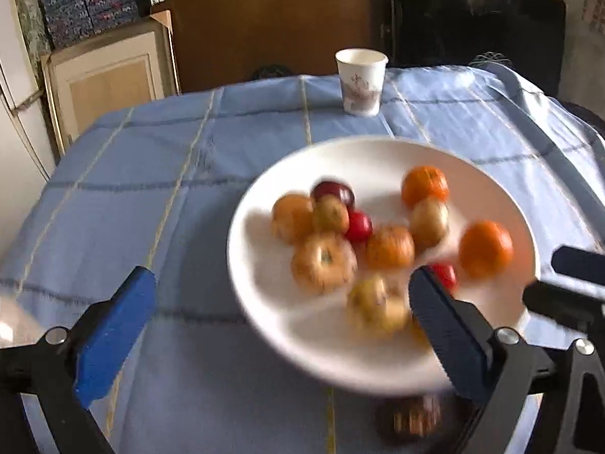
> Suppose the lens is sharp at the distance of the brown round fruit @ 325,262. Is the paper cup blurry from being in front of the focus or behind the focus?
behind the focus
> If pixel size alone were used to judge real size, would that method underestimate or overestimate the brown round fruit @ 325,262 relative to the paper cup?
overestimate
